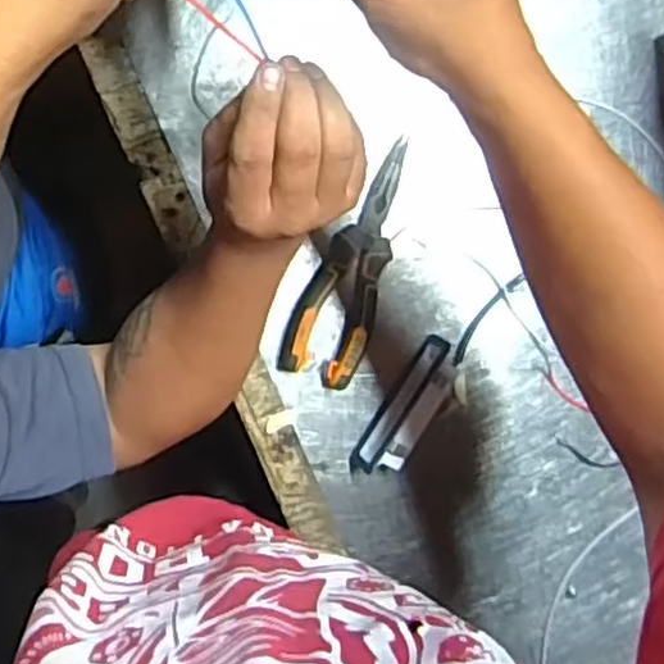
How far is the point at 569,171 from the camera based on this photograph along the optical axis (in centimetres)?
36.9

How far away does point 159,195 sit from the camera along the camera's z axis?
2.096ft

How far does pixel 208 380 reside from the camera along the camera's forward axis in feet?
1.98

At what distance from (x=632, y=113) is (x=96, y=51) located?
1.474ft

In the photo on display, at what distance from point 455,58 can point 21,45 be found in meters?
0.18

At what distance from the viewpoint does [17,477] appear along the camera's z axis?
2.082 feet

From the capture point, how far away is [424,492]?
2.350 ft

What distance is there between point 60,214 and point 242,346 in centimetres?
47.6

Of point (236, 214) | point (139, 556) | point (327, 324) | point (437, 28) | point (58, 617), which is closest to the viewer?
point (437, 28)

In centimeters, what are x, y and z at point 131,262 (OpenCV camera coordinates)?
(-24.3, -8.8, 98.9)

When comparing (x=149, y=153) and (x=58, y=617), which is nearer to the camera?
(x=58, y=617)

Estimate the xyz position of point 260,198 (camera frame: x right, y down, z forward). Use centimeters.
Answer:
(-3.6, -7.0, 41.4)

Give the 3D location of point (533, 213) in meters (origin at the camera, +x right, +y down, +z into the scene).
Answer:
(0.095, -0.058, 0.388)

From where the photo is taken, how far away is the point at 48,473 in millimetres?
642

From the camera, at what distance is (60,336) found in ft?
3.32

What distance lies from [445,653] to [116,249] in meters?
0.71

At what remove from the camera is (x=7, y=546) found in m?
1.38

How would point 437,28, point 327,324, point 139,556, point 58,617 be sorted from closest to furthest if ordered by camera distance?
point 437,28, point 58,617, point 139,556, point 327,324

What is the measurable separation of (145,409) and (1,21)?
0.39 meters

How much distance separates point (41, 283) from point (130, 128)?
0.42 m

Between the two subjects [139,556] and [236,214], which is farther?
[139,556]

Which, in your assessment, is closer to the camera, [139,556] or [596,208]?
[596,208]

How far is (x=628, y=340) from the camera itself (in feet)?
1.29
